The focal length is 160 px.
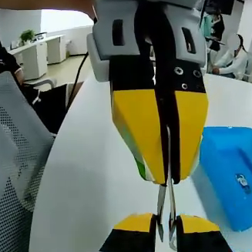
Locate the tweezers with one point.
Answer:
[161, 203]

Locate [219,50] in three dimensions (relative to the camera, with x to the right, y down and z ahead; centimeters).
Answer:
(134.4, -121.3, 200.5)

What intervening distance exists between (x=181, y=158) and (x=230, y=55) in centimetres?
245.6

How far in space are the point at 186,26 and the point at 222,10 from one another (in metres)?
1.891

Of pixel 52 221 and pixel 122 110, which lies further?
pixel 52 221

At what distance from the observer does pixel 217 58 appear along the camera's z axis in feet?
6.473

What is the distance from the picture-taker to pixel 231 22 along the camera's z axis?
3.067m

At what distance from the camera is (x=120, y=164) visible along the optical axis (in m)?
0.246

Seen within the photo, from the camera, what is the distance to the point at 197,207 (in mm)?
179

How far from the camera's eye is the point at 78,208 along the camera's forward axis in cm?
18.5

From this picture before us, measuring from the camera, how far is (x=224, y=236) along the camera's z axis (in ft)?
0.456

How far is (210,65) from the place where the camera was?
2008 millimetres

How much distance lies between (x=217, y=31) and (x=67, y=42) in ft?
11.863

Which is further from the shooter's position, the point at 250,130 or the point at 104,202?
the point at 250,130

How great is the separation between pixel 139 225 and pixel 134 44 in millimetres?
102

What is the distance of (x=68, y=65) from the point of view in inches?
136.07

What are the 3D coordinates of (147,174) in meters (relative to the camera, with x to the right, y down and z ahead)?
(0.010, 0.024, 0.078)
